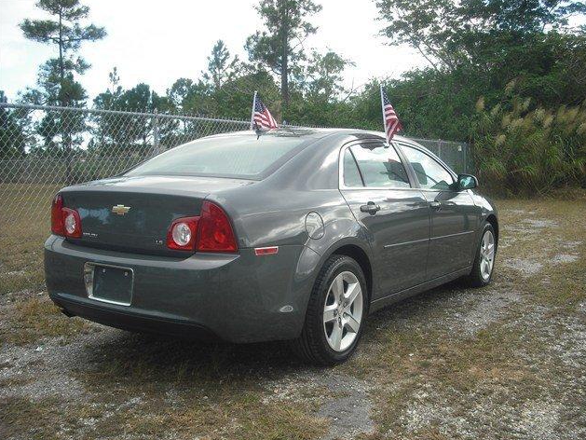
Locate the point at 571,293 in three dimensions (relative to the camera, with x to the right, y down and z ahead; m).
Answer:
(2.55, 0.67, 5.47)

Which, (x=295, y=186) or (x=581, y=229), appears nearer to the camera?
(x=295, y=186)

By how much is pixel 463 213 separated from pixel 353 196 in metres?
1.78

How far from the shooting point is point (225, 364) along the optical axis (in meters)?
3.63

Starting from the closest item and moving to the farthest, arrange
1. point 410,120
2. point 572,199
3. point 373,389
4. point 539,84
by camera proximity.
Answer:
point 373,389 → point 572,199 → point 539,84 → point 410,120

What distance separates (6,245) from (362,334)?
520 cm

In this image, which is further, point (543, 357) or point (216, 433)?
point (543, 357)

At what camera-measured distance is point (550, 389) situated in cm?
328

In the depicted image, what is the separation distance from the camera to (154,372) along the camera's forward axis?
3473mm

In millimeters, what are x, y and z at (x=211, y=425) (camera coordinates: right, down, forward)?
(-384, 961, 2801)

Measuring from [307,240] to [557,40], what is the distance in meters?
20.4

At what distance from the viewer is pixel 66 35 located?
1200 inches

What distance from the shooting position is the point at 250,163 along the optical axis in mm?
3689

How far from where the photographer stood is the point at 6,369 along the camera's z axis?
3.55 meters

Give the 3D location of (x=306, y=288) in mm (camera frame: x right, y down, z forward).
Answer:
(73, 381, 3329)

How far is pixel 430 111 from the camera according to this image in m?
23.6

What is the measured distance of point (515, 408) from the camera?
3026 mm

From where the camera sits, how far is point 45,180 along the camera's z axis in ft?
22.3

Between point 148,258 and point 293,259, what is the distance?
77cm

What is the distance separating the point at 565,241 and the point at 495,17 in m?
17.0

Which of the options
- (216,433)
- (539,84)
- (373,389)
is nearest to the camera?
(216,433)

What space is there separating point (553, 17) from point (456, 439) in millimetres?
23903

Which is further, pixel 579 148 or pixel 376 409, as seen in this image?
pixel 579 148
